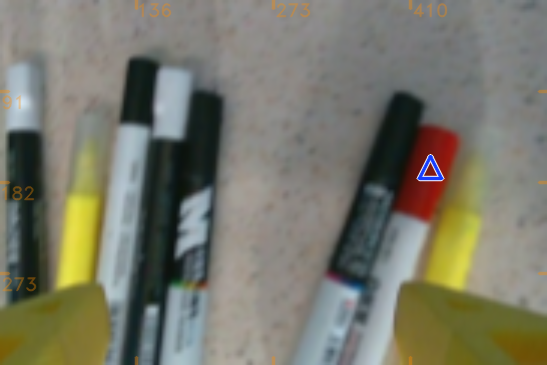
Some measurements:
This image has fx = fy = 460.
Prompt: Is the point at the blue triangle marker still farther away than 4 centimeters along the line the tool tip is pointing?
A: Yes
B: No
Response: A

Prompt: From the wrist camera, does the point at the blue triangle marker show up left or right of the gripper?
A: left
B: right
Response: B

